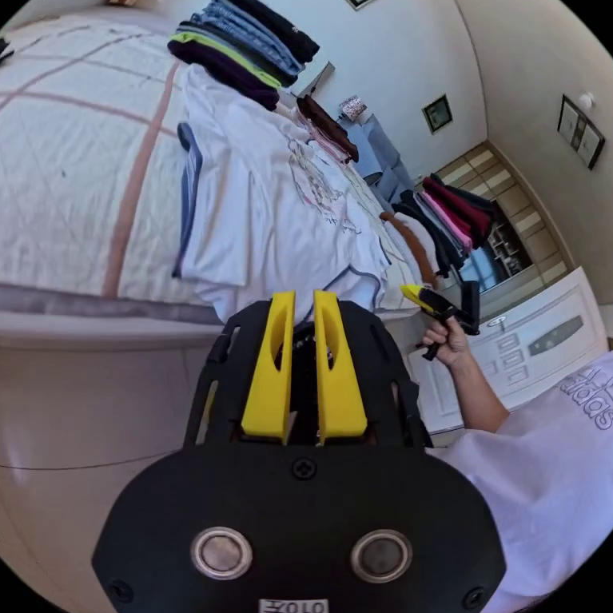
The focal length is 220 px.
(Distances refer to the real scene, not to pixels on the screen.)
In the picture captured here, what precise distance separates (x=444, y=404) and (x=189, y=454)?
8.844 feet

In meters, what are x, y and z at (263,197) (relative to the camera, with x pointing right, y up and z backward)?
(-0.056, 0.141, -0.267)

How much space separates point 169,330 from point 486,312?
4.450 meters

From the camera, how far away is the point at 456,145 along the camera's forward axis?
285.9cm

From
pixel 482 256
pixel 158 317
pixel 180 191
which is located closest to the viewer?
pixel 180 191

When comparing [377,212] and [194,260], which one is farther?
[377,212]

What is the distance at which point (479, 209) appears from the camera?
2.194 feet

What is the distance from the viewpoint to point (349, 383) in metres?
0.076

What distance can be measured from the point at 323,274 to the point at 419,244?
703 mm

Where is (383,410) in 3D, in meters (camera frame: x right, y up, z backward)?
(0.026, -0.034, -0.068)

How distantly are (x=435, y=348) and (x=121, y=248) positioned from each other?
1.664ft

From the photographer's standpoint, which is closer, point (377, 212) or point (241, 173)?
point (241, 173)

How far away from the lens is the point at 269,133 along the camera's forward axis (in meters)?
0.422

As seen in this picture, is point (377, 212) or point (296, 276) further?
point (377, 212)

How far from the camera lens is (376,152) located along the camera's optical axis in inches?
96.18

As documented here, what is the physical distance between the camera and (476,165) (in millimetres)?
2981

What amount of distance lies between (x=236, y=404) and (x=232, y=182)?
0.253 m

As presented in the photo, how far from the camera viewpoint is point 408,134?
256.9 centimetres

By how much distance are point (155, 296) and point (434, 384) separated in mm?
2660

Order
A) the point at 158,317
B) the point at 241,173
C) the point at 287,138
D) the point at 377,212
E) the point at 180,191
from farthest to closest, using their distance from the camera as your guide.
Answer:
the point at 377,212 > the point at 287,138 > the point at 241,173 > the point at 158,317 > the point at 180,191

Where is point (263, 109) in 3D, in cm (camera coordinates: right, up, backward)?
(-10.8, 51.8, -44.0)

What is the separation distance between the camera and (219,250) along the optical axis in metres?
0.201

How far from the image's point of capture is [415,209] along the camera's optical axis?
833 millimetres
